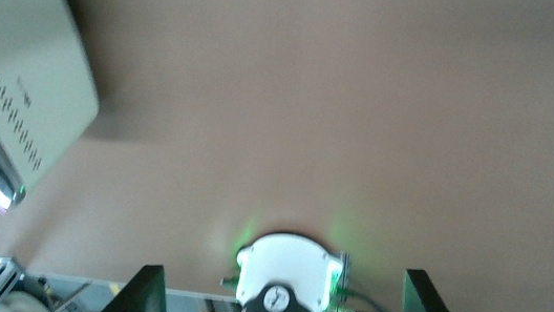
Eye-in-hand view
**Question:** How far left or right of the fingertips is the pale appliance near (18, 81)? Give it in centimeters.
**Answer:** left 27.7 cm

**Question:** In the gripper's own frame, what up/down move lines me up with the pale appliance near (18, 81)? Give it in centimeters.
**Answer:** up 9.6 cm

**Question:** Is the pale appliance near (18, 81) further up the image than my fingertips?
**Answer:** yes

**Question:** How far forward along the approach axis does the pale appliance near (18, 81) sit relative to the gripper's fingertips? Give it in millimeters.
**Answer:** 240 mm

